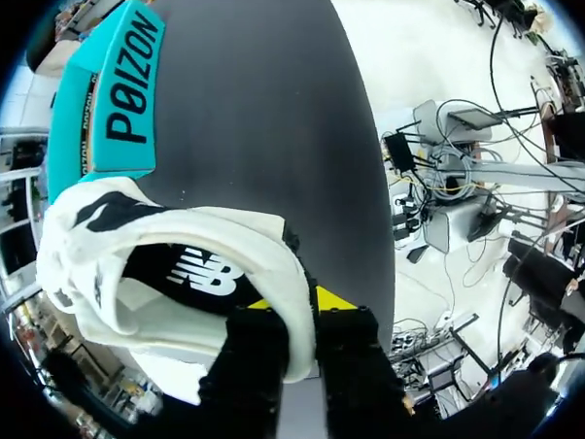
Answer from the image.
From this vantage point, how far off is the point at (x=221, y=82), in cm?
29 cm
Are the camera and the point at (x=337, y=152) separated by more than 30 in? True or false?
false
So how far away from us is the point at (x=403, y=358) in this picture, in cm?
127 cm
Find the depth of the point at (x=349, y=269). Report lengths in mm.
352 mm
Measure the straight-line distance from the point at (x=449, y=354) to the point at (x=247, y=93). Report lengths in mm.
2114 mm
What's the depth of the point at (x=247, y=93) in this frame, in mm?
297 mm
